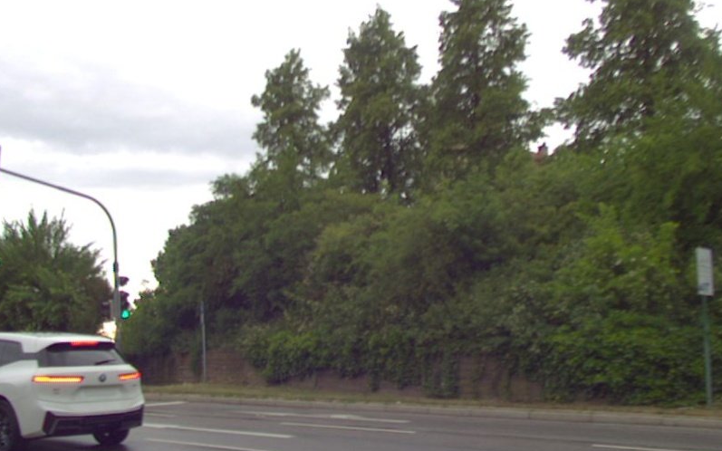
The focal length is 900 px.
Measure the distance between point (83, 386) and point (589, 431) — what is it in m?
8.12

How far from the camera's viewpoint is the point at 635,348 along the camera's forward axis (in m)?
17.2

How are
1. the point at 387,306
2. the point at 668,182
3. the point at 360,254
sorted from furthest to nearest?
1. the point at 360,254
2. the point at 387,306
3. the point at 668,182

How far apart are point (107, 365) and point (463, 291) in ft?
35.4

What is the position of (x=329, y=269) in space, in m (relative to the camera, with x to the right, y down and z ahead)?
(-0.91, 1.22, 25.47)

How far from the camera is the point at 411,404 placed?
758 inches

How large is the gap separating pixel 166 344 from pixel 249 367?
8.97 metres

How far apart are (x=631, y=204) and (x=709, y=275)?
116 inches

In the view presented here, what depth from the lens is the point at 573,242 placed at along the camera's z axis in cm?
2050

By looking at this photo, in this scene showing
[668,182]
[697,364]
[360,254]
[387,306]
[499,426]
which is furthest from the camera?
[360,254]

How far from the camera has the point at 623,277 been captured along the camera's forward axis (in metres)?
19.0

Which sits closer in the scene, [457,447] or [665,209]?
[457,447]

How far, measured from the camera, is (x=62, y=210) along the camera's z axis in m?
39.1

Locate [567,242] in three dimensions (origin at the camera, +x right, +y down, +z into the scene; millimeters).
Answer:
(4474, 405, 20484)

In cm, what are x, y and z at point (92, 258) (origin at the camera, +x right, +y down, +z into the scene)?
(-1225, 144, 4038)

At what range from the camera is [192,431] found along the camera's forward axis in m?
15.5

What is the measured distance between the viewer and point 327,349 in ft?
78.3

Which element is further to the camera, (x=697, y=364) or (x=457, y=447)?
(x=697, y=364)

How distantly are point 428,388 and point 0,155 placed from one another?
12.8 metres

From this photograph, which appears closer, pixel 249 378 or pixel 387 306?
pixel 387 306

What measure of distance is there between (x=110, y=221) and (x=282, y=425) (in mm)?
12350

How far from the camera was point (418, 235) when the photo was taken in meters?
21.6

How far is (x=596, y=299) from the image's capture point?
59.9 feet
